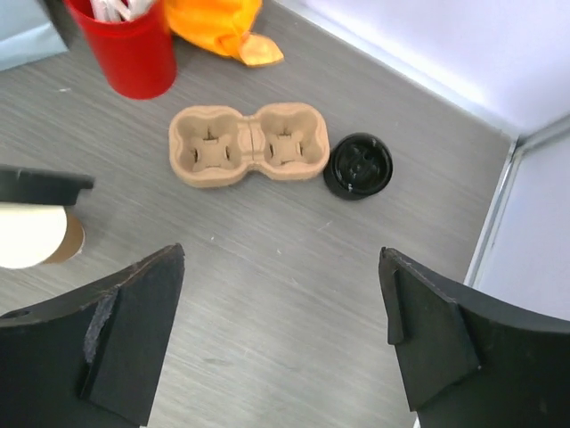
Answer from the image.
Which is nearer the fingertip pads, the red cup at pixel 134,51 or the black lid at pixel 22,185?
[A] the red cup
[B] the black lid
=> B
